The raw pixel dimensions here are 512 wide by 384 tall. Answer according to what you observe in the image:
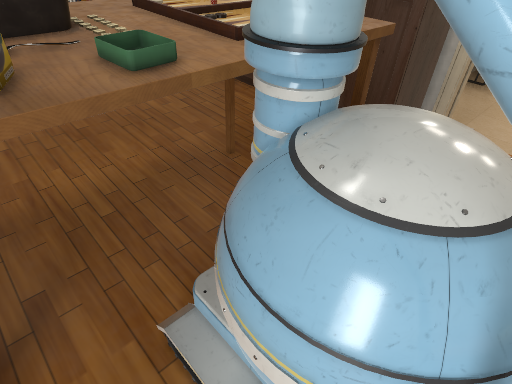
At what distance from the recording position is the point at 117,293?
1.10 m

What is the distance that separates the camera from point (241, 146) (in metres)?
1.87

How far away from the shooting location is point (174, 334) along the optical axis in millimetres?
850

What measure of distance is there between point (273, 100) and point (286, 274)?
267 mm

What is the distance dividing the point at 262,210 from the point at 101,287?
2.967 ft

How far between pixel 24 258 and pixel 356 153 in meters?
1.27

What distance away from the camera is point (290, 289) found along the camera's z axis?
1.275 feet

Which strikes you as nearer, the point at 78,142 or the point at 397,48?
the point at 397,48

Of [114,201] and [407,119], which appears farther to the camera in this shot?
[114,201]

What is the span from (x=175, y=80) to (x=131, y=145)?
138.9 centimetres

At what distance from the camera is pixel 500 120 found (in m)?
2.27

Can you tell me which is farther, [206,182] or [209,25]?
[206,182]

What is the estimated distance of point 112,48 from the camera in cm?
57.3

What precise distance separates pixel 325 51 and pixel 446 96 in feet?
6.13

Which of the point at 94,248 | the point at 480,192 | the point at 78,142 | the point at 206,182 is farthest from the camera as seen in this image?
the point at 78,142

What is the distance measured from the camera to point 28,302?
1.06m

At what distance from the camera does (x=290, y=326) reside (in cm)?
38.8

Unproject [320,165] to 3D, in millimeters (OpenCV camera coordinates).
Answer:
(80, -33, 412)

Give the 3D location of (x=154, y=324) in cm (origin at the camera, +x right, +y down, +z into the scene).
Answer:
(-31.0, 40.5, 101.9)

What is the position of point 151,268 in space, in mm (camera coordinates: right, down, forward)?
(-371, 272, 1185)

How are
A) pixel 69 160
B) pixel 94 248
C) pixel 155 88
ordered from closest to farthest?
1. pixel 155 88
2. pixel 94 248
3. pixel 69 160

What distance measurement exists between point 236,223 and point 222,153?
1357 millimetres

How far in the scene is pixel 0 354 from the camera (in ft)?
3.06
